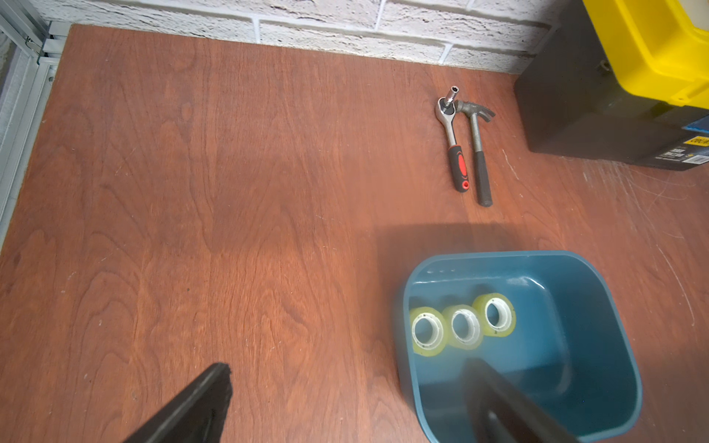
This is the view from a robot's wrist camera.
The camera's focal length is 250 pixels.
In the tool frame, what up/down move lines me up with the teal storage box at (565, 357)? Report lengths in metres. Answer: 0.185 metres down
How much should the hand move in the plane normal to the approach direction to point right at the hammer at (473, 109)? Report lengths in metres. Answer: 0.199 metres right, 0.064 metres up
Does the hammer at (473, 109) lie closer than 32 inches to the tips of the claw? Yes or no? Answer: yes
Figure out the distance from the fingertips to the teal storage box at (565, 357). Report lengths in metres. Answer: 0.354 metres
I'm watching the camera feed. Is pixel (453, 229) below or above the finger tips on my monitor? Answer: above
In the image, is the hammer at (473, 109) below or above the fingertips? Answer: above
